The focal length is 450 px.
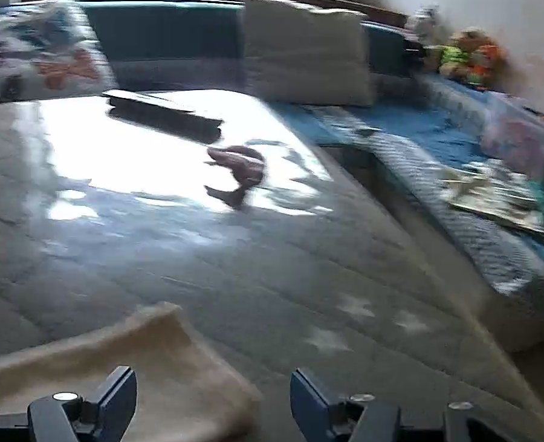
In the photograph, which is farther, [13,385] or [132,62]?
[132,62]

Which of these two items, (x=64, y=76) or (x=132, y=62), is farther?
(x=132, y=62)

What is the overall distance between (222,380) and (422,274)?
18.5cm

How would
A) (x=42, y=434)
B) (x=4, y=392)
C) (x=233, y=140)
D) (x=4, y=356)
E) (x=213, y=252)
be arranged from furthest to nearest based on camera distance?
(x=233, y=140) > (x=213, y=252) > (x=4, y=356) > (x=4, y=392) > (x=42, y=434)

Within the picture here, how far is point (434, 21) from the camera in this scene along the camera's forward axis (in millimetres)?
2155

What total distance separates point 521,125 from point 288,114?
0.904m

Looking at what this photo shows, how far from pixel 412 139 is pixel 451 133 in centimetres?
28.5

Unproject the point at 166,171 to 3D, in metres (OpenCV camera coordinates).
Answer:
(-0.094, -0.045, 0.395)

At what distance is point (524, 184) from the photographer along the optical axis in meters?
1.312

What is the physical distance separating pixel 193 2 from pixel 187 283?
187.6cm

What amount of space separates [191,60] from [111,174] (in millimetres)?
1608

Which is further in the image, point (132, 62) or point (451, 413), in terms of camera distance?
point (132, 62)

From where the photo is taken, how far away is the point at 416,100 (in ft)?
7.032

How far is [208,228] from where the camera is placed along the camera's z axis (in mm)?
324

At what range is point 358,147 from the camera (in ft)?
5.014

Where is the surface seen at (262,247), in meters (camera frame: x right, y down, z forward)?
(-0.007, 0.018, 0.316)

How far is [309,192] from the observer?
399 millimetres

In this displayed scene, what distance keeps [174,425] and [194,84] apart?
5.970 feet

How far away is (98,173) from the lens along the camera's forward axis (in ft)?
1.232

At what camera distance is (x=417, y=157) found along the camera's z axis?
4.854 ft

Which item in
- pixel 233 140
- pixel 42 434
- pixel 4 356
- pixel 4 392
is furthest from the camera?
pixel 233 140

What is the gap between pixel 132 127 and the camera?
0.482 metres

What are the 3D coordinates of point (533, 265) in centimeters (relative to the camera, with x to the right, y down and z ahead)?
(69.1, 9.6, 103.2)
